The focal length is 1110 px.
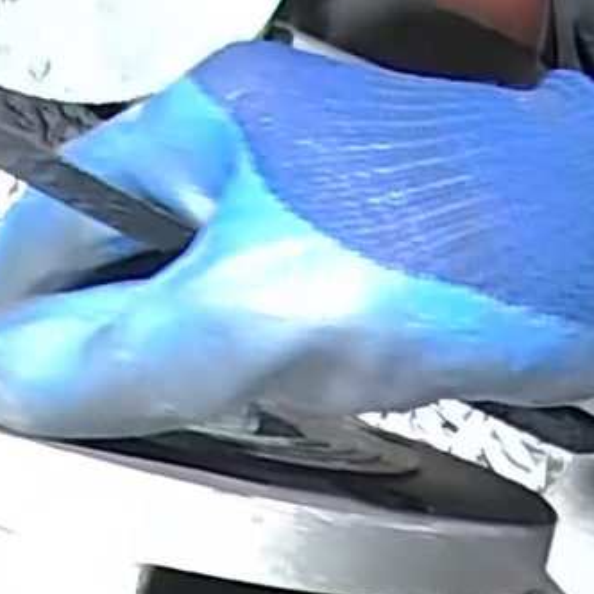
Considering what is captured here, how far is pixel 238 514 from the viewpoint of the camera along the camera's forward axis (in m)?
0.181

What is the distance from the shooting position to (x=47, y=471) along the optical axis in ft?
0.586

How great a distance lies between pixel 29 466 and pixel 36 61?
28.7cm

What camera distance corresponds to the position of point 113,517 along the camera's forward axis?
178 millimetres

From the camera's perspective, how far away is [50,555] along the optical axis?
17.7 centimetres

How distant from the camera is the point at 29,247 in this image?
21.0 centimetres

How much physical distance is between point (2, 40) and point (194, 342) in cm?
30.2

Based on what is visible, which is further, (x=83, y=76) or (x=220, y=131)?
(x=83, y=76)

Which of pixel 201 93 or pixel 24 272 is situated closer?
pixel 201 93

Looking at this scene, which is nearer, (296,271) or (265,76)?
(296,271)

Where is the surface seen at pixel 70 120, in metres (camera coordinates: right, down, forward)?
(-0.097, -0.075, 0.468)

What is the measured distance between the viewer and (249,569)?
0.181 metres

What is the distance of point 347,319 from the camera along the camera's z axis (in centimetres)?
16.3

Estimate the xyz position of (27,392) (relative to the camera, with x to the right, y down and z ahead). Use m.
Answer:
(-0.044, 0.016, 0.177)

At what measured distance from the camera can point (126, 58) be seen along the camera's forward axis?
17.72 inches

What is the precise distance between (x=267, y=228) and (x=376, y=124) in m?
0.036

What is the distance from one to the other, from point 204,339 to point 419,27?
0.627 meters

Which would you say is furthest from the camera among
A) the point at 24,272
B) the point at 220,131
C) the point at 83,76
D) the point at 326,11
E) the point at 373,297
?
the point at 326,11

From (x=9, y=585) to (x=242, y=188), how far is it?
0.074 m

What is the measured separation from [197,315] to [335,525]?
0.044 meters

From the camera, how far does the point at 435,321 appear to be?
0.167 metres

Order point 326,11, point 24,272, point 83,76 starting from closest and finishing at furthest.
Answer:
point 24,272 < point 83,76 < point 326,11

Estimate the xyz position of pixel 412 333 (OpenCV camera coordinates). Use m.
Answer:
(0.017, 0.005, 0.166)
